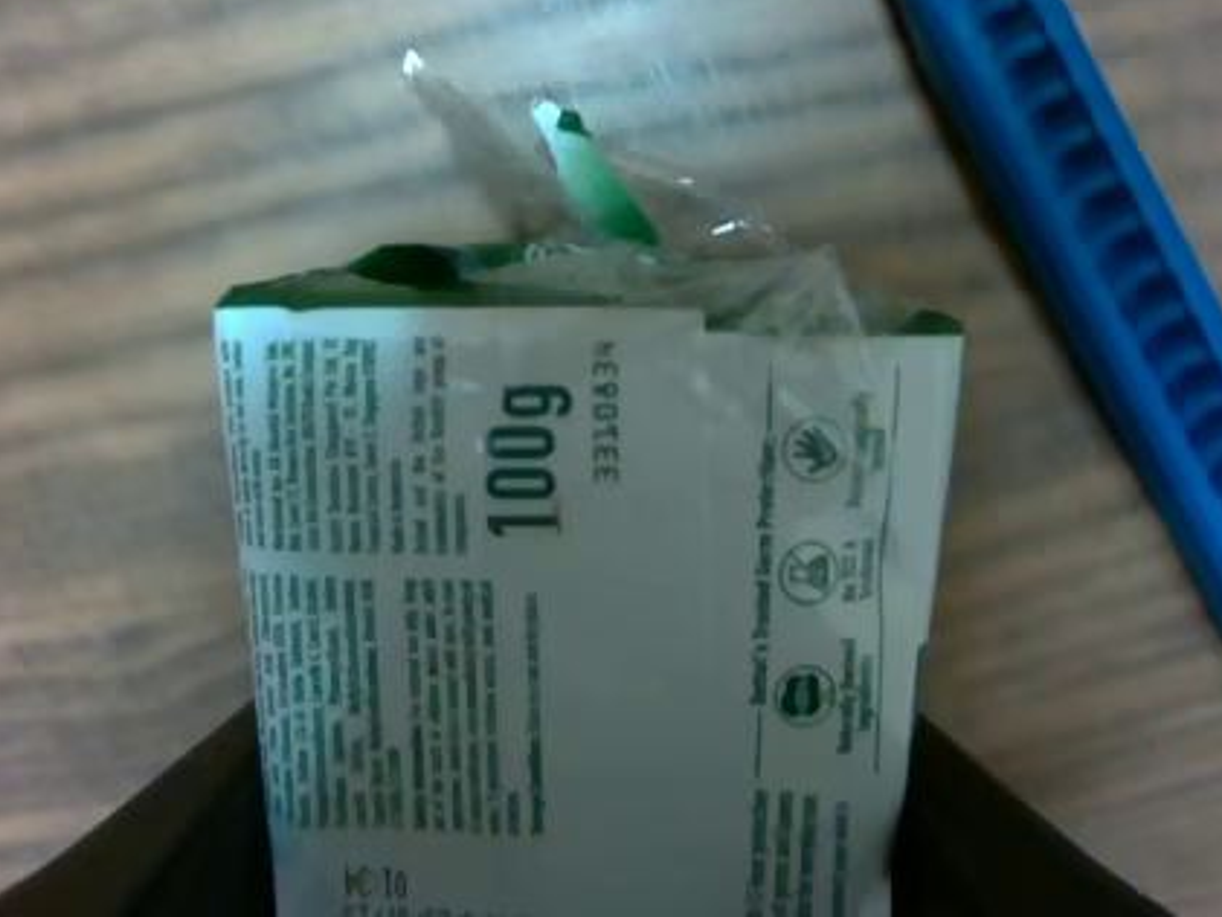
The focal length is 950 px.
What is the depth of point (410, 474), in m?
0.064
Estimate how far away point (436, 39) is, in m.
0.092
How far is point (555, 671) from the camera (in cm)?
6.7
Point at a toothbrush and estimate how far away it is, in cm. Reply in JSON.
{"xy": [1002, 56], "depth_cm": 8.5}
